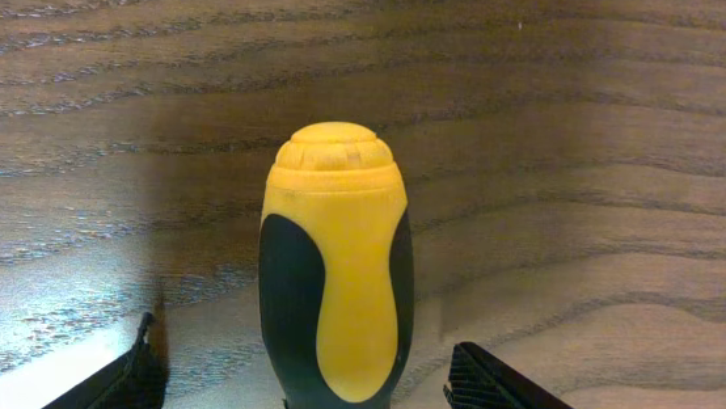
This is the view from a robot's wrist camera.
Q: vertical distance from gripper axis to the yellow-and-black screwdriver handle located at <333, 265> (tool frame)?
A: Target offset 3.4 cm up.
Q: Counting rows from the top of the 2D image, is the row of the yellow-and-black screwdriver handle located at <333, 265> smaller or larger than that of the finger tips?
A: The row number is smaller for the yellow-and-black screwdriver handle located at <333, 265>.
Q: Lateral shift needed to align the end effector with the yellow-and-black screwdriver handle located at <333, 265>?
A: From here, 0.6 cm to the right.
